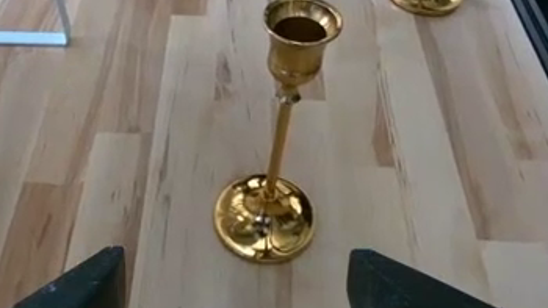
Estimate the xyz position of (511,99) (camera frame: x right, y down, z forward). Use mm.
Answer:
(185, -42, 440)

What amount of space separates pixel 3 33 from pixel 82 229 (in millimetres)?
222

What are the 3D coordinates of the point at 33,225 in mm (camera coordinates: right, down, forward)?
(-160, 48, 316)

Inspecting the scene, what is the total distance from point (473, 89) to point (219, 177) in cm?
22.3

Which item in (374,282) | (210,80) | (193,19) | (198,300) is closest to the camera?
(374,282)

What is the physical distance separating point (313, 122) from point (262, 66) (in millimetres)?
72

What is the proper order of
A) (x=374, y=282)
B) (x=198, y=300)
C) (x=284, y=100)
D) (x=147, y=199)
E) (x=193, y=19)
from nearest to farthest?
(x=374, y=282) < (x=284, y=100) < (x=198, y=300) < (x=147, y=199) < (x=193, y=19)

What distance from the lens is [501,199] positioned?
14.79 inches

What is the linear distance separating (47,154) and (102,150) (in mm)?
41

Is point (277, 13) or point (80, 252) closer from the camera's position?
point (277, 13)

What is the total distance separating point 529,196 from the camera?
1.245 feet

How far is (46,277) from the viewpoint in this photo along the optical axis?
0.969ft

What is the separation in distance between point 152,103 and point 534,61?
323 millimetres

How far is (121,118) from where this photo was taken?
38.3cm

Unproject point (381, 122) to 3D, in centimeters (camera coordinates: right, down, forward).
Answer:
(8.0, -2.3, 40.9)

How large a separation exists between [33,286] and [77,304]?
0.837 feet

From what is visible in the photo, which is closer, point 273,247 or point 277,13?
point 277,13

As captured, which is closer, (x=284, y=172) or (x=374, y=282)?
(x=374, y=282)

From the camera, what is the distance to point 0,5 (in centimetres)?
45.4

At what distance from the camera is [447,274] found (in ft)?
1.092

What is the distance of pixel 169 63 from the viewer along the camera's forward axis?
1.400 feet

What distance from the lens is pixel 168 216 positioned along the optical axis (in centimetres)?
33.4

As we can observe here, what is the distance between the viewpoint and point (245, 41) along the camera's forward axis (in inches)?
17.89
